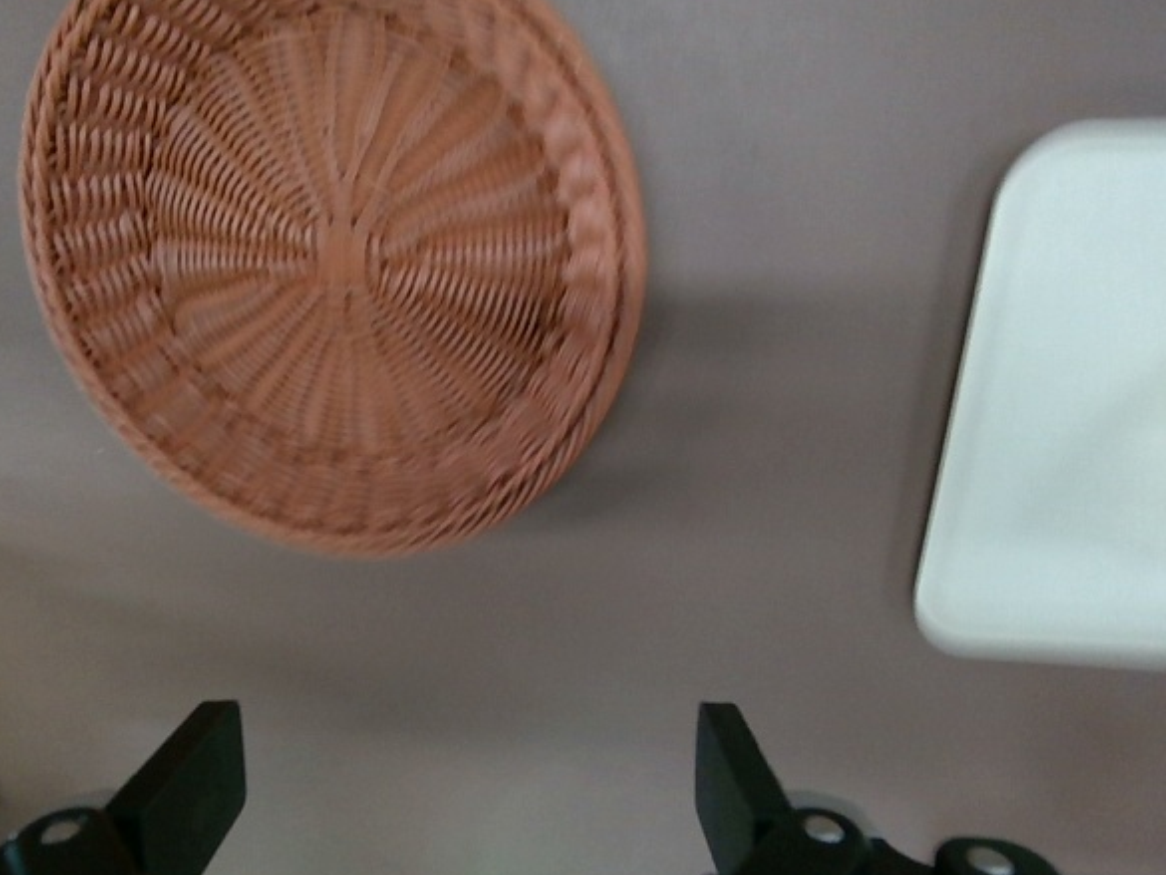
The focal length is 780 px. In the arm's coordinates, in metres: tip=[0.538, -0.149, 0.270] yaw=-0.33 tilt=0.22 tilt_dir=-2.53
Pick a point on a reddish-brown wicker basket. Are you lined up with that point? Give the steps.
Reddish-brown wicker basket: pixel (331, 258)
Spot straight below the gripper: (564, 426)
Offset right in the image ≈ -0.122 m
Offset up in the image ≈ 0.073 m
Image right, in the arm's axes = (cos(yaw), sin(yaw)) = (cos(-0.33), sin(-0.33)) = (0.946, -0.324)
Image up, in the arm's axes = (-sin(yaw), cos(yaw)) = (0.324, 0.946)
Move = offset right · image right + offset up · image up = -0.122 · (0.946, -0.324) + 0.073 · (0.324, 0.946) = (-0.092, 0.109) m
New position = tip + move = (0.538, -0.149) + (-0.092, 0.109) = (0.446, -0.040) m
Length of the move = √((-0.092)² + 0.109²) = 0.143 m
Lined up (within 0.02 m)? 0.143 ≥ 0.02, so no
